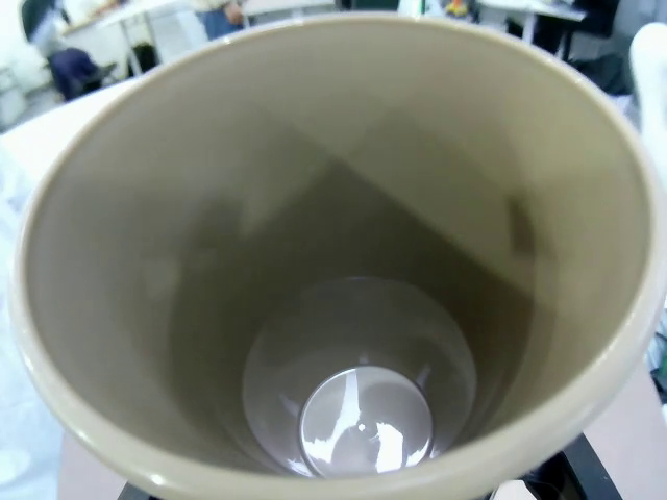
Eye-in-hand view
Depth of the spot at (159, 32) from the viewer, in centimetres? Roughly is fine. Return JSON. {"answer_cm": 274}
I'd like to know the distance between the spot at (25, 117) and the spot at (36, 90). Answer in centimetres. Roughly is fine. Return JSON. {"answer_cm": 94}
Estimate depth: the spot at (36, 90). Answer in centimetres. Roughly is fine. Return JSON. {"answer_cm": 408}
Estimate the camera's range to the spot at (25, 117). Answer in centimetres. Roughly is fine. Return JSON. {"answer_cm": 358}
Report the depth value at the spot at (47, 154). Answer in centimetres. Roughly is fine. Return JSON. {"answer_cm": 70}
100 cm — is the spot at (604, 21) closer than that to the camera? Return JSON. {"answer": false}
